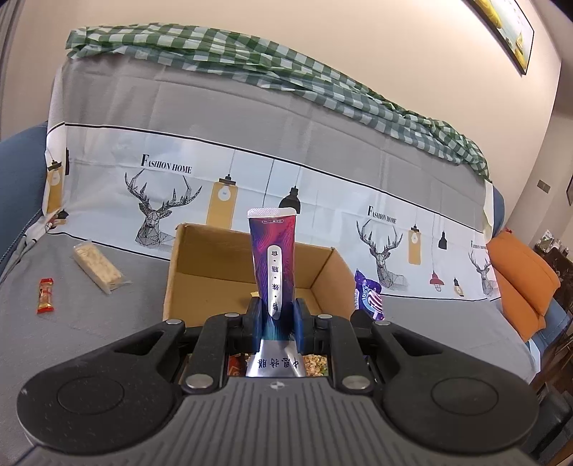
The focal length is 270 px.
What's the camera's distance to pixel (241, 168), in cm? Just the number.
62.5

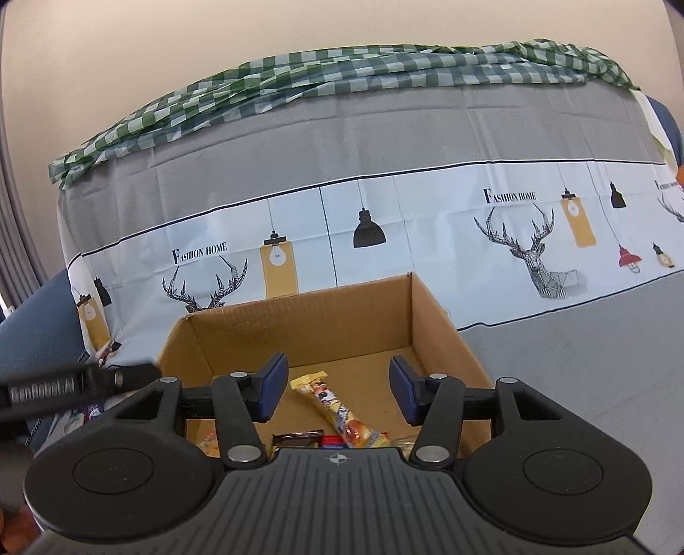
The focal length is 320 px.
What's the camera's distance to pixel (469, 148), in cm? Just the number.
54.5

